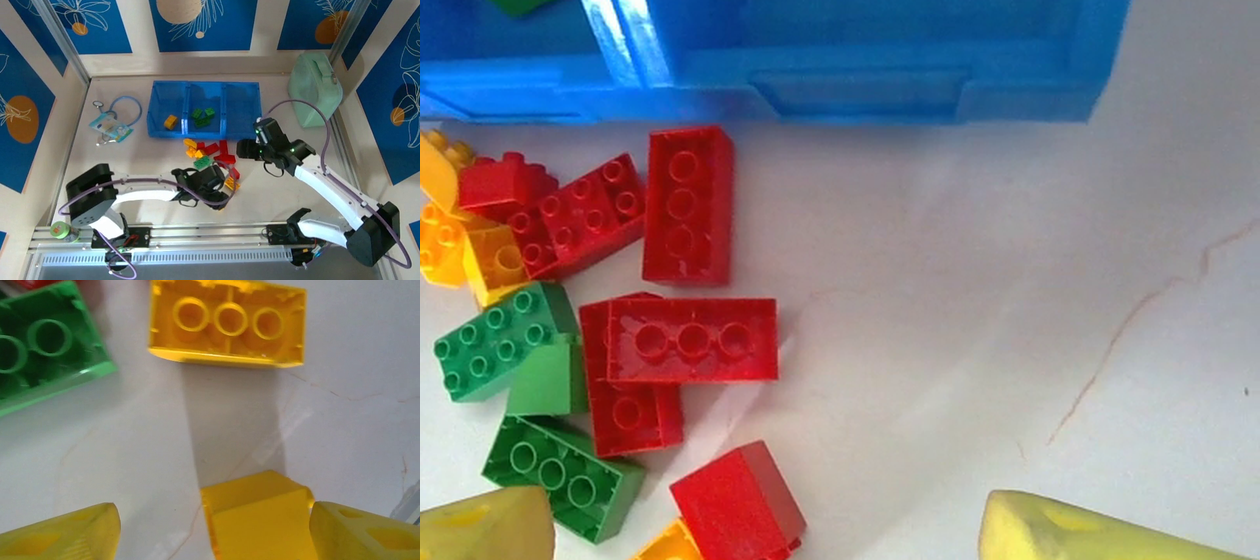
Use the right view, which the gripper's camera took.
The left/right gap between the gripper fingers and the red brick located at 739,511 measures 0.9 cm left.
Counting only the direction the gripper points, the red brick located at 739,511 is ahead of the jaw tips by 9.3 cm.
